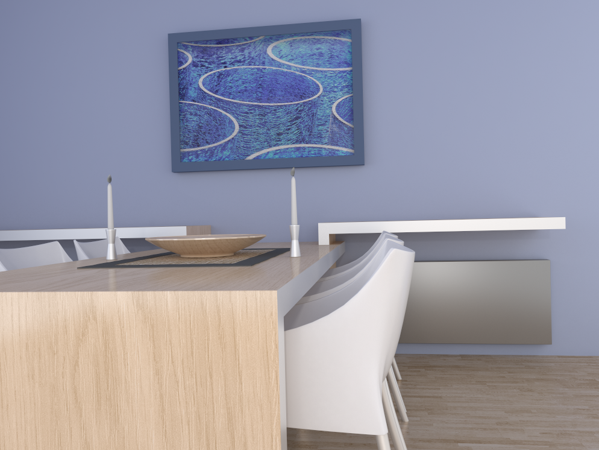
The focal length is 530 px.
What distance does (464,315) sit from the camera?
3.23 meters

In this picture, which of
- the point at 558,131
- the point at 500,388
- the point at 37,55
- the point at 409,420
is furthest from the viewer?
the point at 37,55

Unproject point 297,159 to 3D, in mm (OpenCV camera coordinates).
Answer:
(-13, -413, 3377)

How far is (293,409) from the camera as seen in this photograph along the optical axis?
1.26 meters

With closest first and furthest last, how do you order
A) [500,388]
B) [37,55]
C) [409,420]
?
1. [409,420]
2. [500,388]
3. [37,55]

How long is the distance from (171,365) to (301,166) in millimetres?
2356

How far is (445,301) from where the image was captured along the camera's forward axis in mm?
3248

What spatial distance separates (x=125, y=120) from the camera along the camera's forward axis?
361 centimetres

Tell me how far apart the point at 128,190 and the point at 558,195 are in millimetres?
2755

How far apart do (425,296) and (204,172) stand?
64.1 inches

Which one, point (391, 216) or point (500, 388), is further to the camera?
point (391, 216)

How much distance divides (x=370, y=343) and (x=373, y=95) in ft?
7.95

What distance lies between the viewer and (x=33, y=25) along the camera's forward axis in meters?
3.70

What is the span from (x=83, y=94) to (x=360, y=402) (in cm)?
319

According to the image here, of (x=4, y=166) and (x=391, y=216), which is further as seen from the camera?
(x=4, y=166)

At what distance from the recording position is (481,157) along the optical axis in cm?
328

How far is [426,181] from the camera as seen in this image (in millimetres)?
3334

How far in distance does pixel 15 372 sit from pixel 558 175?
3.06 m

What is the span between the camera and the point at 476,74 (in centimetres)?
328

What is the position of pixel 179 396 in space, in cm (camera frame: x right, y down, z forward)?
(-25, 36, 113)

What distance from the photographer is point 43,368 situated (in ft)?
3.86

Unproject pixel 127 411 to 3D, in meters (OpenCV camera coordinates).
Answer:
(-0.37, 0.40, 1.15)
